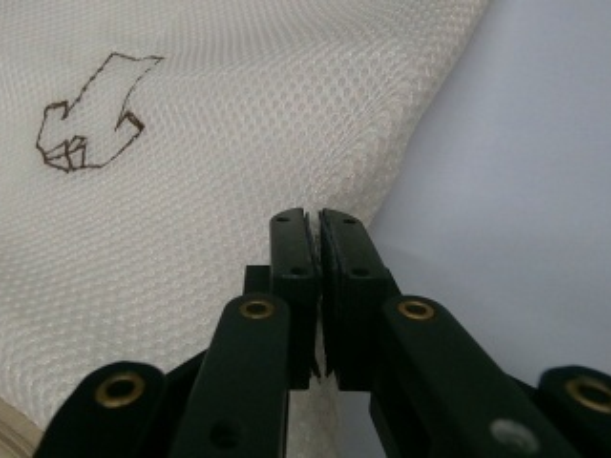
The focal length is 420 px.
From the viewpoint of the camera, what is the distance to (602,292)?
4.87 inches

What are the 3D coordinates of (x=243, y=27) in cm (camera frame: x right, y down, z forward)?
(-2.9, -9.3, 19.0)

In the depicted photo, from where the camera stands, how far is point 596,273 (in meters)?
0.126

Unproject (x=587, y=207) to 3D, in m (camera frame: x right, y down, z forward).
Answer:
(0.088, -0.007, 0.136)

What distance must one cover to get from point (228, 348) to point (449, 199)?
0.106 meters

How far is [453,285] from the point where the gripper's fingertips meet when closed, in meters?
0.049

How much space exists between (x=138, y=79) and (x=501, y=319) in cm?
17.4

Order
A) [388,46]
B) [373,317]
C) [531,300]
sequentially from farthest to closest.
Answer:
[388,46]
[531,300]
[373,317]

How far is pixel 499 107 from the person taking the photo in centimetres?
16.0

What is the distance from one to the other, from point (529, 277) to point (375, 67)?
85 millimetres

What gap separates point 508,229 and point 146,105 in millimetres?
149

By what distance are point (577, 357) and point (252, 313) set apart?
97 millimetres

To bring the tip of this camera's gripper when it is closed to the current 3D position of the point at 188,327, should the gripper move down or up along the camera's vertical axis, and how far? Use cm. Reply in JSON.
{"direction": "down", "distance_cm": 2.2}

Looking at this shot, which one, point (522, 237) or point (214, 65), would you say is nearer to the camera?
point (522, 237)

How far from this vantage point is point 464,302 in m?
0.128

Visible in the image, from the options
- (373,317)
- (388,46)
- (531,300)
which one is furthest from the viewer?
(388,46)

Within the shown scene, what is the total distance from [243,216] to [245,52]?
0.079m

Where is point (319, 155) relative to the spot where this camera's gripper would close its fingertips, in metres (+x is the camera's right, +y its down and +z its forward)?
(0.004, -0.031, 0.024)

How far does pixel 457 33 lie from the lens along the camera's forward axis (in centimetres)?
16.1

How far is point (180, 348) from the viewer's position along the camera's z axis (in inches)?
4.45

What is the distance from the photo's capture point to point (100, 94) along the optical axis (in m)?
0.185

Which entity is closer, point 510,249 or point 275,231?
point 275,231

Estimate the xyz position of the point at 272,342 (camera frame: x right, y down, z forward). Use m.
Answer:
(-0.005, 0.017, 0.064)

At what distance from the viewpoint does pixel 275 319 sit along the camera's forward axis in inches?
2.70

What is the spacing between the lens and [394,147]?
129 millimetres

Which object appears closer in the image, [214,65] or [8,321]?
[8,321]

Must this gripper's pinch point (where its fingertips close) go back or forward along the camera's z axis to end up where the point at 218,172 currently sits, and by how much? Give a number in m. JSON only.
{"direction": "forward", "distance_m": 0.040}
